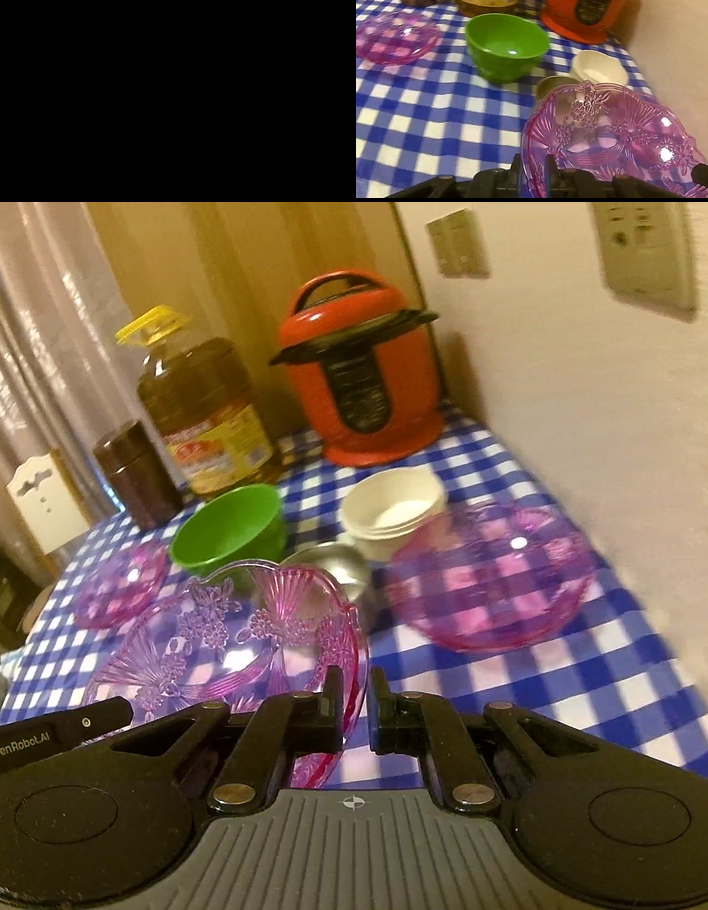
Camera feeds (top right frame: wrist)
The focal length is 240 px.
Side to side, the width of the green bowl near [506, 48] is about 0.142 meters.
